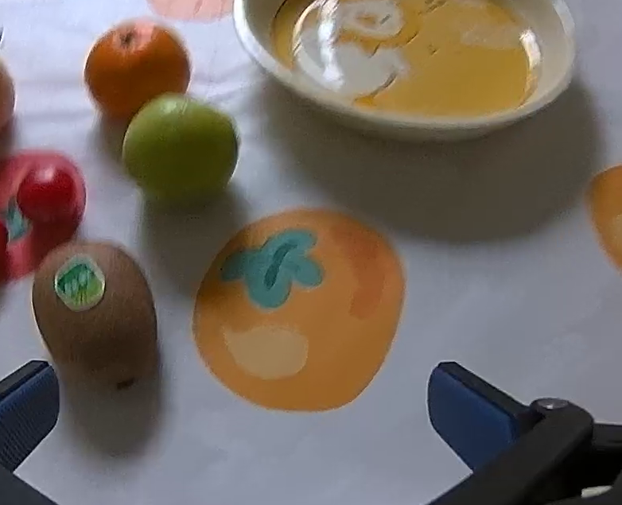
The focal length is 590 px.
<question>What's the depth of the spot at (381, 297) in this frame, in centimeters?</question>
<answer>About 26.3 cm</answer>
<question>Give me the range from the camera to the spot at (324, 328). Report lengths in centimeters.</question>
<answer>About 25.5 cm</answer>
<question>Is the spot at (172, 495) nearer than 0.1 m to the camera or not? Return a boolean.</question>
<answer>False</answer>
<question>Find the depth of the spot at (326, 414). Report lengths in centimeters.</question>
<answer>About 23.5 cm</answer>
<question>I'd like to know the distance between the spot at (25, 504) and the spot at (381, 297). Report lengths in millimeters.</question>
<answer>About 212 mm</answer>
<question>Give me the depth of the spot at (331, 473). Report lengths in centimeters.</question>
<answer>About 22.2 cm</answer>
